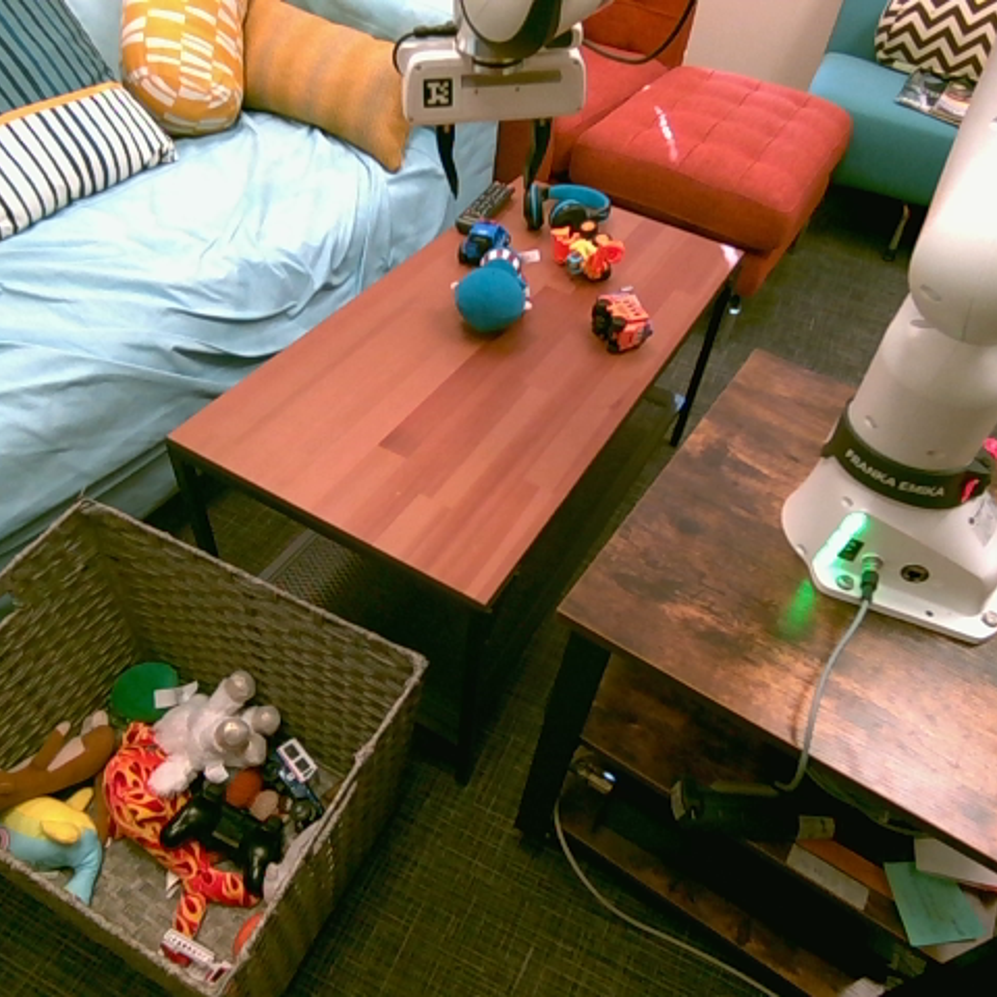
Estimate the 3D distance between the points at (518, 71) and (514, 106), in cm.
3.6
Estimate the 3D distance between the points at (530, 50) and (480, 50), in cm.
14.0
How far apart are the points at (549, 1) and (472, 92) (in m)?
0.23
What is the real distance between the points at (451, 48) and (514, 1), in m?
0.19
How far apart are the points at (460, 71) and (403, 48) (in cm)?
6.0
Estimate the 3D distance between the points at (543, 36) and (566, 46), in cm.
17.0
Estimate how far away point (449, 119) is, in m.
0.88
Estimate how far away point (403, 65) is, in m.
0.84
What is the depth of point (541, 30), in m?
0.67
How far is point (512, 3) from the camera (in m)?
0.66
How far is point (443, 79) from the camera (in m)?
0.85
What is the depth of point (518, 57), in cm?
70.4
